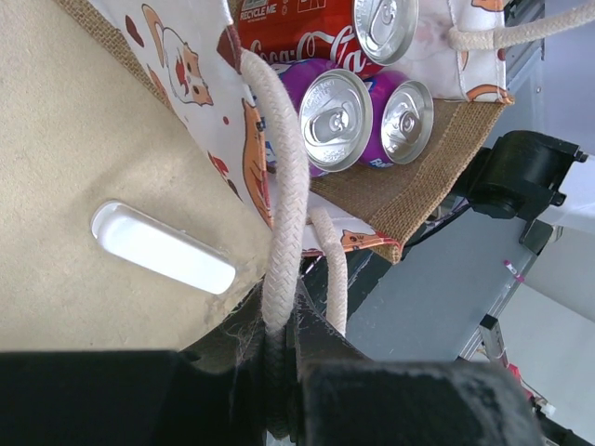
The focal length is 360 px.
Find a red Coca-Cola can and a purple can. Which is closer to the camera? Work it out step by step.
Red Coca-Cola can: pixel (363, 34), depth ≈ 19.1 cm
Purple can: pixel (402, 101), depth ≈ 22.7 cm
Comparison: 19.1 < 22.7
Closer to the camera: red Coca-Cola can
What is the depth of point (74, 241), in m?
0.24
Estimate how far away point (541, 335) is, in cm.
226.9
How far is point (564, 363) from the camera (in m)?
2.14
